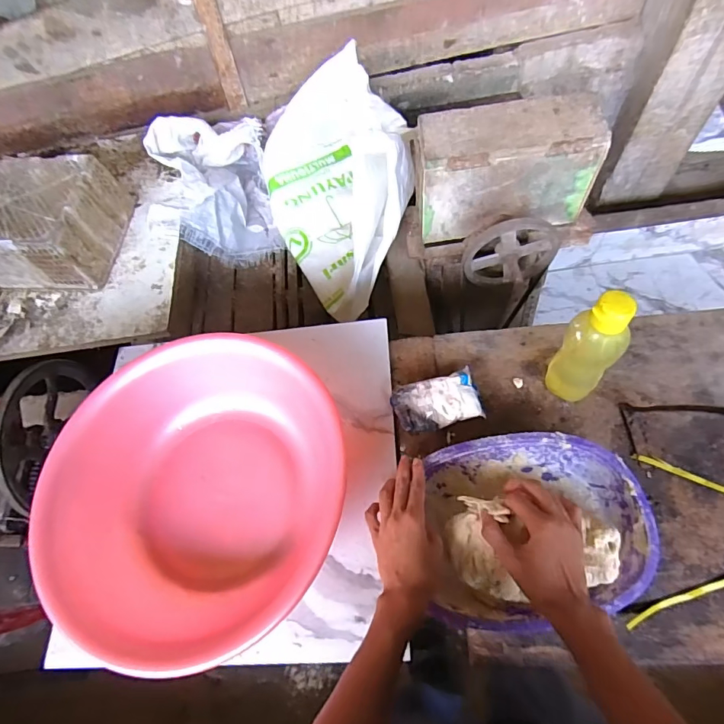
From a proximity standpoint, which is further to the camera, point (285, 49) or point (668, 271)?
point (668, 271)

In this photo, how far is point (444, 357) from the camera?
0.749 meters

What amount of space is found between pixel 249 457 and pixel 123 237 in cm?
89.5

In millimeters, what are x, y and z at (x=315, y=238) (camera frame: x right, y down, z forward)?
(-123, -324, 1194)

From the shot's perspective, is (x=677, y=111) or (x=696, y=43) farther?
(x=677, y=111)

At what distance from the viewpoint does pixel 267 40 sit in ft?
4.476

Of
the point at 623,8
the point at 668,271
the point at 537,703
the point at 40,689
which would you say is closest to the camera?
the point at 537,703

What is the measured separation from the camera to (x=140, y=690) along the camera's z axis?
139.2cm

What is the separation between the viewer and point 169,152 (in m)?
1.345

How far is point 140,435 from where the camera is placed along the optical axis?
684 millimetres

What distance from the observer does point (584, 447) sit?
0.593 meters

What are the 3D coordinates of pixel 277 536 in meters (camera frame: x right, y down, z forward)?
(-0.123, 0.253, 0.663)

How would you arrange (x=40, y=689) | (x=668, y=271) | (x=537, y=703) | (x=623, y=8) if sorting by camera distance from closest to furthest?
(x=537, y=703) → (x=40, y=689) → (x=623, y=8) → (x=668, y=271)

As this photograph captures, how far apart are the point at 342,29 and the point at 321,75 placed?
0.169m

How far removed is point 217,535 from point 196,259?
949 millimetres

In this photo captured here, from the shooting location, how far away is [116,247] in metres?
1.256

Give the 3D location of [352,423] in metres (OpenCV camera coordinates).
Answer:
(-0.015, 0.094, 0.702)

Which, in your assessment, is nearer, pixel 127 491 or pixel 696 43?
pixel 127 491

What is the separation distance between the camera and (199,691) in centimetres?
143.7

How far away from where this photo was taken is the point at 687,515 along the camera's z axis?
1.984 feet

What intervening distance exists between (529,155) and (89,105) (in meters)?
1.378

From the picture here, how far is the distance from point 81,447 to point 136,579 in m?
0.195

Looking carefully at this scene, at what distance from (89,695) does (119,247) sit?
129.5 centimetres
